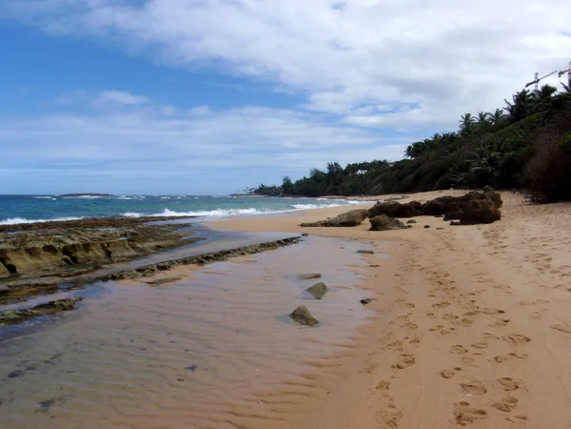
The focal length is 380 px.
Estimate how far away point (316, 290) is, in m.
6.564
